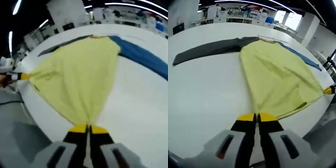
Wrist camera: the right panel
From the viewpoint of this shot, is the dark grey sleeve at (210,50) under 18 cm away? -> nope
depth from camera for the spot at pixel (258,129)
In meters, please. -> 0.120 m
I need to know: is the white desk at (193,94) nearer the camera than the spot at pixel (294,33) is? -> yep
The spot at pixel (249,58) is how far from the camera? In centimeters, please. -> 23.5 cm
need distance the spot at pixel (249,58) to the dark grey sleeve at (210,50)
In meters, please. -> 0.155 m
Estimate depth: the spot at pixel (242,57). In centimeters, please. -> 23.1 cm
